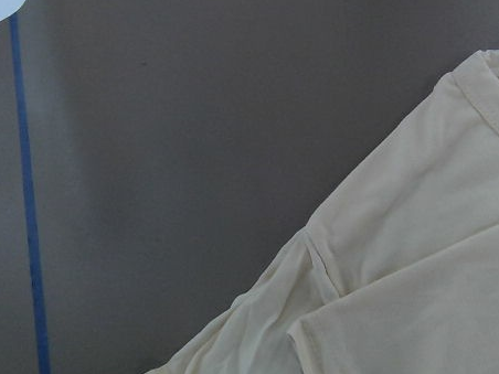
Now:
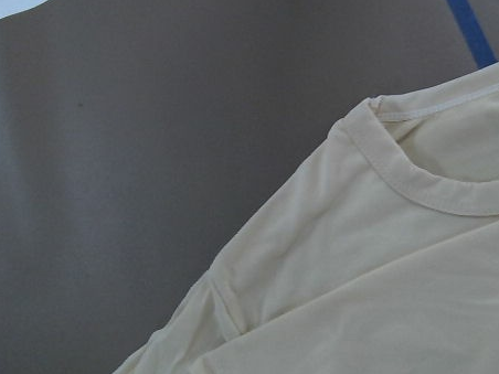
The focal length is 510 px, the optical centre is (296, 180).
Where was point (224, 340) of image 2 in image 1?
[322, 302]
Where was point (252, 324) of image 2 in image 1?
[351, 287]
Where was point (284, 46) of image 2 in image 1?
[377, 2]
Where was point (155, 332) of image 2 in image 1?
[238, 296]
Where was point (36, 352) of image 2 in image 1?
[100, 320]
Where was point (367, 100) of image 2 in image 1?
[478, 53]
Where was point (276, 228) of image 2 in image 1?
[378, 186]
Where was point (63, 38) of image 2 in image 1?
out of view
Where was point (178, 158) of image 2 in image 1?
[259, 117]
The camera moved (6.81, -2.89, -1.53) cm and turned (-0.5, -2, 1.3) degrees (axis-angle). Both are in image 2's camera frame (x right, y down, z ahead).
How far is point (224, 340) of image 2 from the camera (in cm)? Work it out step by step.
Match in image 1: (322, 302)
Lens distortion: small
Corrected for the turn = (322, 302) rotated by (0.5, 2, -1.3) degrees = (343, 297)
Disparity in x = 343 - 224 = 119 px
Pixels from centre = 343 - 296 = 47 px
Depth = (focal length * move right - pixels from centre * move ahead) / disparity = (510 * 6.81 - 47 * (-1.53)) / 119 = (3473.1 - (-71.91)) / 119 = 3545.01 / 119 = 29.8 cm
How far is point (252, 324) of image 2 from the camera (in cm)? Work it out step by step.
Match in image 1: (351, 287)
Lens distortion: small
Corrected for the turn = (351, 287) rotated by (0.5, 2, -1.3) degrees = (371, 281)
Disparity in x = 371 - 252 = 119 px
Pixels from centre = 371 - 296 = 75 px
Depth = (focal length * move right - pixels from centre * move ahead) / disparity = (510 * 6.81 - 75 * (-1.53)) / 119 = (3473.1 - (-114.75)) / 119 = 3587.85 / 119 = 30.1 cm
